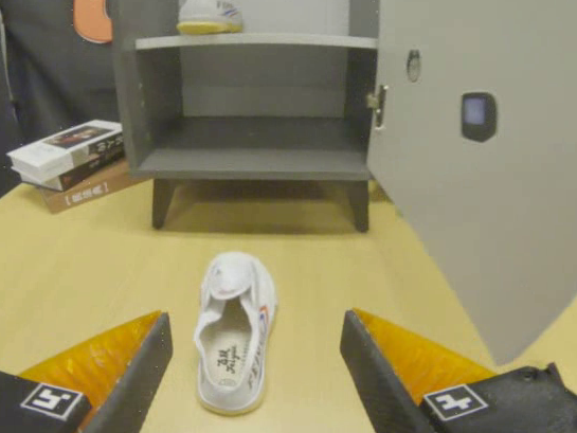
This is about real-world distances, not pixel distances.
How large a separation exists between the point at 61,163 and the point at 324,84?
1.862 ft

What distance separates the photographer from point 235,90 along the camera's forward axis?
0.678 m

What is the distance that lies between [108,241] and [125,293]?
0.147 m

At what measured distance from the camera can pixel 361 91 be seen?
1.898 ft

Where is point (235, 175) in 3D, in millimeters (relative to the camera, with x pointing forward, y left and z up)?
(487, 76, 68)

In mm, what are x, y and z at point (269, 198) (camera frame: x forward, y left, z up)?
(678, 38, 41)

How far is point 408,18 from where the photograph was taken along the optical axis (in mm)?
312

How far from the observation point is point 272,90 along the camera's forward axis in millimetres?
683

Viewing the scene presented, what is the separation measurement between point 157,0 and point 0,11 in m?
0.775

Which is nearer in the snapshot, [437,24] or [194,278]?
[437,24]

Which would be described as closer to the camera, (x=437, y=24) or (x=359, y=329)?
(x=359, y=329)

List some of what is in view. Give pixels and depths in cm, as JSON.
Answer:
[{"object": "wooden table", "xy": [29, 286], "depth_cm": 36.8}, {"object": "white shoe", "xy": [236, 332], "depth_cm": 35.3}, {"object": "grey shoe cabinet", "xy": [252, 11], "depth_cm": 55.7}]

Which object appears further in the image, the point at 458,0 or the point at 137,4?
the point at 137,4

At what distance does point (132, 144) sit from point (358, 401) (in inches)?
18.91

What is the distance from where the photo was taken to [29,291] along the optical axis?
359 millimetres

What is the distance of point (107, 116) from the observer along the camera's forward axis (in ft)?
2.782

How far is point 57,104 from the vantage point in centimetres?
81.7

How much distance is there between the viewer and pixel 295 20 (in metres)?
0.574
